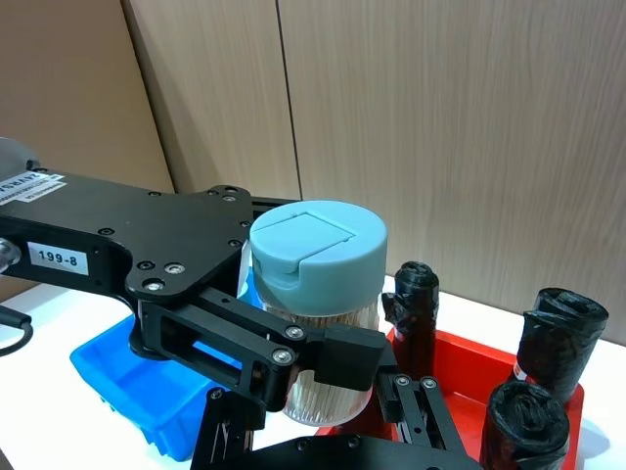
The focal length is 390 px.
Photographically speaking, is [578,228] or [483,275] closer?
[578,228]

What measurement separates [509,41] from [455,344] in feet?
1.042

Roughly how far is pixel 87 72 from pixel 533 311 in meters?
0.796

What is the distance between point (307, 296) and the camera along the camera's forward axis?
116mm

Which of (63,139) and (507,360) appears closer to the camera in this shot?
(507,360)

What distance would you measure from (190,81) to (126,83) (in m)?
0.147

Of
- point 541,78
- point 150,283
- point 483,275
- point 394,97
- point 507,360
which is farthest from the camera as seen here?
point 483,275

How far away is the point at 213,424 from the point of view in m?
0.124

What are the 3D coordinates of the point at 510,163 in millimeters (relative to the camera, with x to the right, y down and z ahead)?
(231, -84, 445)

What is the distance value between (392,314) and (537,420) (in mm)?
161

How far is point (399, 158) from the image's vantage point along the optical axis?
1.739 feet

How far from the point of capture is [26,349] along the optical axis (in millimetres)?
566

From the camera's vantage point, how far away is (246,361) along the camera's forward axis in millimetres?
114

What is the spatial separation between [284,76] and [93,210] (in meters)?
0.502

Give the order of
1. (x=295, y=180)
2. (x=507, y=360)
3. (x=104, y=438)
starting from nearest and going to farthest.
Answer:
(x=507, y=360) < (x=104, y=438) < (x=295, y=180)

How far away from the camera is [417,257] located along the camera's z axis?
1.914 feet

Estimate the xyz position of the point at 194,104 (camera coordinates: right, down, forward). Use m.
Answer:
(-0.226, -0.252, 0.738)

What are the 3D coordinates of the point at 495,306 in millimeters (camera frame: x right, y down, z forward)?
(259, 101, 540)

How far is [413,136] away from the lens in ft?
1.656

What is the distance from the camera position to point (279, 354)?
0.100m

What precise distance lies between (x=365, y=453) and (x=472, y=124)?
43.5cm

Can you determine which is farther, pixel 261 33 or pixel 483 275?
pixel 261 33

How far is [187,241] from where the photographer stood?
0.137 meters
